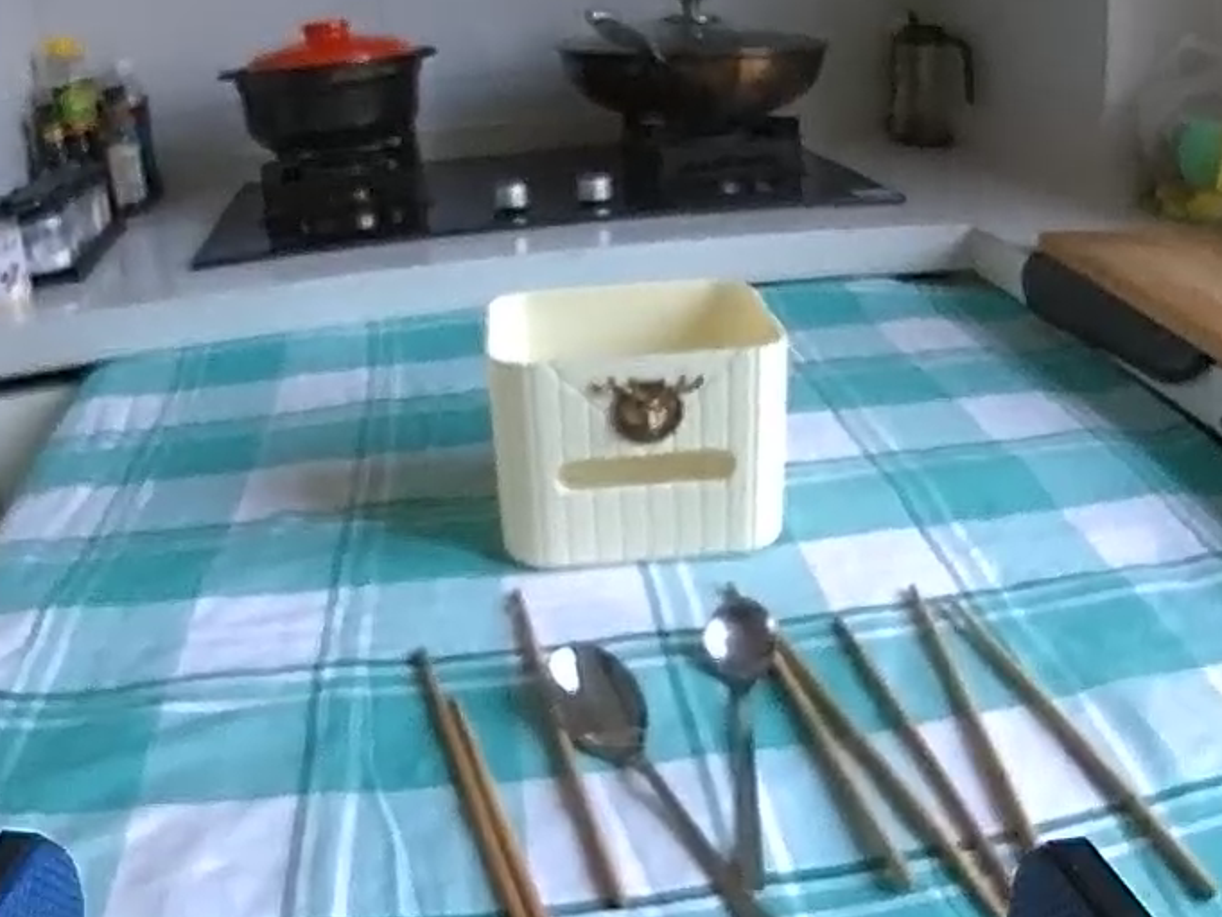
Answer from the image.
Measured across, the cream utensil box at (632, 406) comes to sixteen centimetres.
Comparing how far the wooden chopstick at (1100, 770) and the cream utensil box at (632, 406) are from the camera, the nearer is the wooden chopstick.
